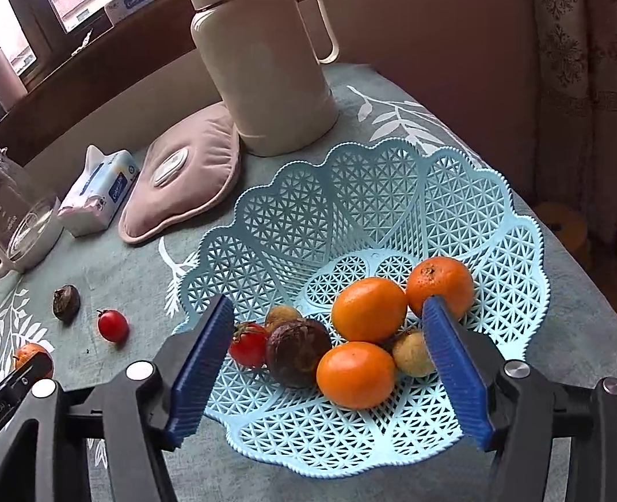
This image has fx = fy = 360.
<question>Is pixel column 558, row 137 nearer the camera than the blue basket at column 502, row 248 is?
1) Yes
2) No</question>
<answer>2</answer>
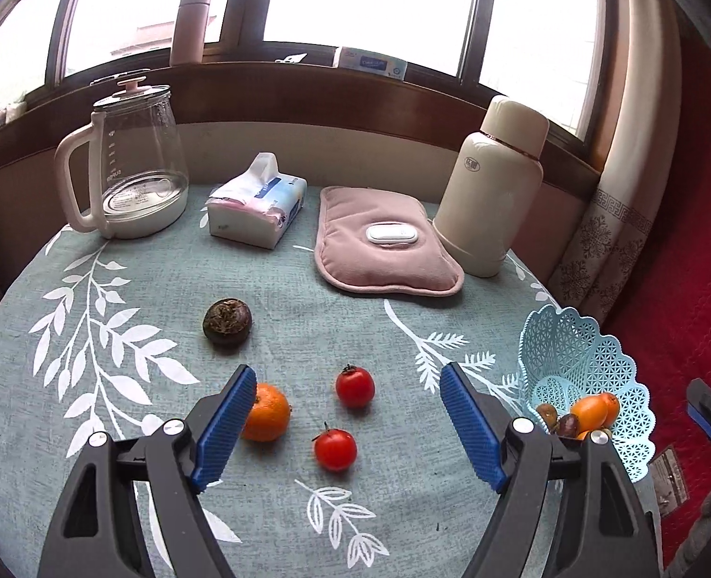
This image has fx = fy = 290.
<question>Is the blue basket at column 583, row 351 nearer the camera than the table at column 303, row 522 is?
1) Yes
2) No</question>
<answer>2</answer>
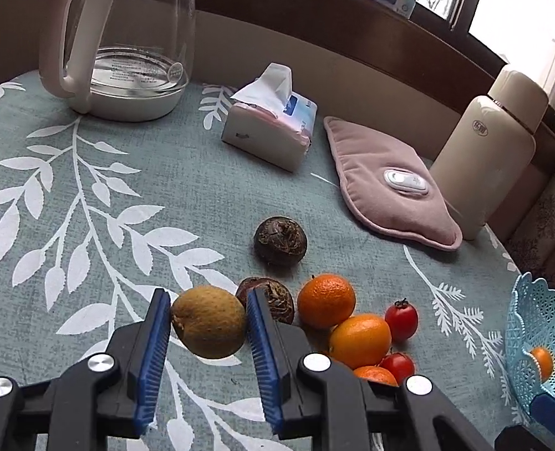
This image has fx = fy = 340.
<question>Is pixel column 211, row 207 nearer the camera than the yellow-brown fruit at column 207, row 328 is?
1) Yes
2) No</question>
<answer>2</answer>
